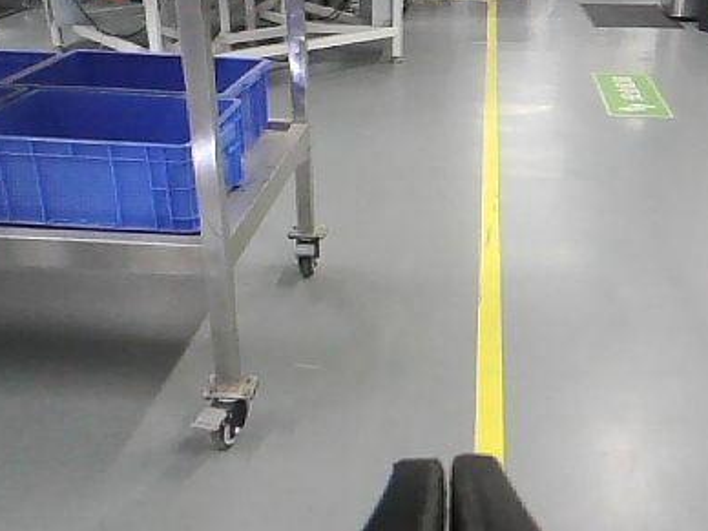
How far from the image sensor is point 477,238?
2589 millimetres

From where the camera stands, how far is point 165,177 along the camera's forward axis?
1.608 metres

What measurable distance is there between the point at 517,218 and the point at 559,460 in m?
1.204

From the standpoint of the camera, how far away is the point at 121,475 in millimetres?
1642

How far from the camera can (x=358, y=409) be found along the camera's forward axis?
1799mm

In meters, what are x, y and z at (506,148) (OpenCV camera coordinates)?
(0.567, -0.436, 3.339)

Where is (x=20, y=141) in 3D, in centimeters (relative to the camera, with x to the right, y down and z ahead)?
(-56.3, -21.1, 162.4)

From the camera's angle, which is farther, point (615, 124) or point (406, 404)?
point (615, 124)

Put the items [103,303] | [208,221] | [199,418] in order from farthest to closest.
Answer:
[103,303]
[199,418]
[208,221]

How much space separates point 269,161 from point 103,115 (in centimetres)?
34.3

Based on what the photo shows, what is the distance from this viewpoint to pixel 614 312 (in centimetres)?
214.4

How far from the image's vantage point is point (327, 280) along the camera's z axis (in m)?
2.345

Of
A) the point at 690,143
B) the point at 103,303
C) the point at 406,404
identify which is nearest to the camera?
the point at 406,404

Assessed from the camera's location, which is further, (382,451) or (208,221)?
(382,451)

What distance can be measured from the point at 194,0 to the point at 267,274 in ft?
3.506

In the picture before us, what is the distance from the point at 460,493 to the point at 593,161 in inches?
127.58

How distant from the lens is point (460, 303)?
2214 millimetres

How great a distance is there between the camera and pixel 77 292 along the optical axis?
2310mm

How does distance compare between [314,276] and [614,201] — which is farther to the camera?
[614,201]

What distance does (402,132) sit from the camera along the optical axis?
11.582 feet

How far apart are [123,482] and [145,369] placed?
38.7 cm

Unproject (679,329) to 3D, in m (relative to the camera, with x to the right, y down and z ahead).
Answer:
(0.764, 0.149, 2.060)

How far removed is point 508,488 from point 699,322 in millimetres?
2151
